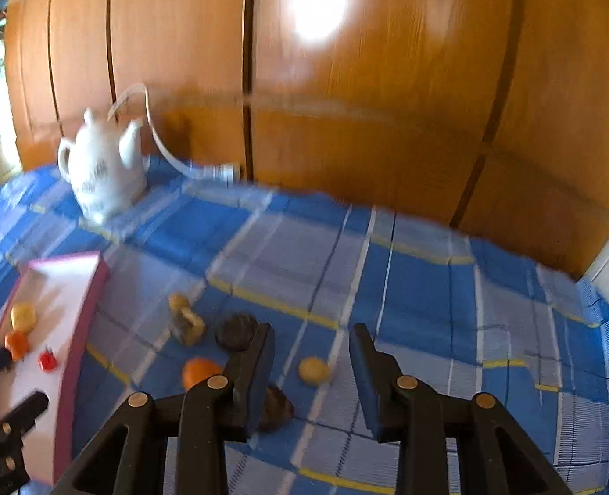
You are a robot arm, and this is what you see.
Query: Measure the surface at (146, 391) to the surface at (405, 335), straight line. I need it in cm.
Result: About 28.0 cm.
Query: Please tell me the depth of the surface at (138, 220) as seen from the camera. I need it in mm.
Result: Its depth is about 383 mm.
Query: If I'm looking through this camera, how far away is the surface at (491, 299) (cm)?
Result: The surface at (491, 299) sits about 29.2 cm away.
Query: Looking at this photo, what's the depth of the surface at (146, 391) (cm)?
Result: It's 20.4 cm away.
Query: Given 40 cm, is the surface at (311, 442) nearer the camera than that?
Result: Yes
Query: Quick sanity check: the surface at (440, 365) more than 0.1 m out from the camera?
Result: Yes
